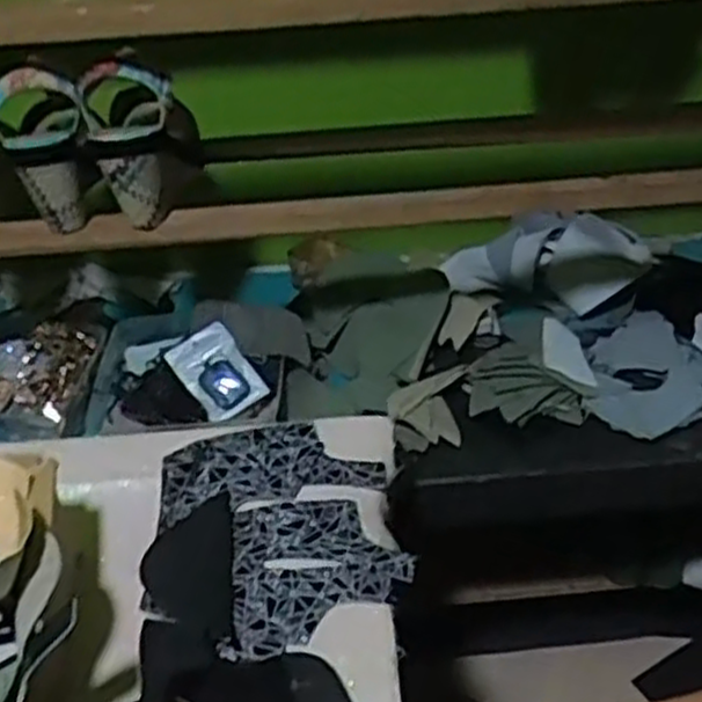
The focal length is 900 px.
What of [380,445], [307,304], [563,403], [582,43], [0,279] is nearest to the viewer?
[380,445]

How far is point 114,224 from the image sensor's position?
835mm

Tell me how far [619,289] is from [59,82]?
2.140 ft

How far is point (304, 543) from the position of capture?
69.6 centimetres

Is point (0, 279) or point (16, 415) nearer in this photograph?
point (16, 415)

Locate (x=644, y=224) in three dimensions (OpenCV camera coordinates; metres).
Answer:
(0.364, -0.156, 1.116)

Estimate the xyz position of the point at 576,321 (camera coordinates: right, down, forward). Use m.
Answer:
(0.274, -0.036, 1.089)

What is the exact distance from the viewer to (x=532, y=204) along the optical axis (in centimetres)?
86.9

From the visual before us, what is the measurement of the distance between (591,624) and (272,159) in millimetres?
856

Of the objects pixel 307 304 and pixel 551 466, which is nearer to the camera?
pixel 551 466

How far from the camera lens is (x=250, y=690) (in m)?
0.59

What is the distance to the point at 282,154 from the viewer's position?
39.48 inches

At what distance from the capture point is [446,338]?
102.9cm

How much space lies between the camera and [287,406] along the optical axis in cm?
96.0

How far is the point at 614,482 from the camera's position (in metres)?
0.92

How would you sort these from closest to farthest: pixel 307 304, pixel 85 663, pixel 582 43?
1. pixel 85 663
2. pixel 582 43
3. pixel 307 304

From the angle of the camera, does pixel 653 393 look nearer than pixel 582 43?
No

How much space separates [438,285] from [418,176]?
0.12m

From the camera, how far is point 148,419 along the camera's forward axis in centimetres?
91.1

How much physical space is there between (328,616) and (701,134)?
0.70 m

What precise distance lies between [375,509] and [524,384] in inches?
12.30

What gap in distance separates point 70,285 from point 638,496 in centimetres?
73.3

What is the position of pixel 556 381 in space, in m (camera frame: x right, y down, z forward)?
(0.225, 0.034, 0.977)
